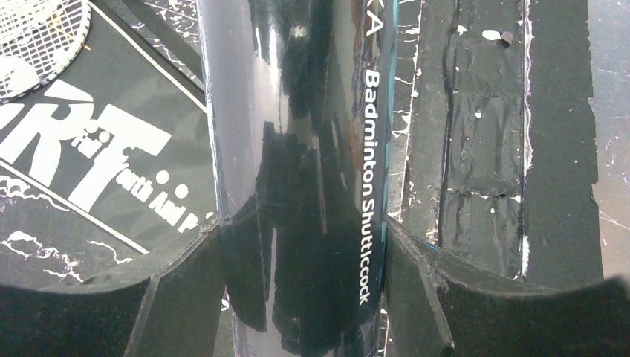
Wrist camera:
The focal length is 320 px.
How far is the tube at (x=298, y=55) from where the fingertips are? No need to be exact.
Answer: 3 inches
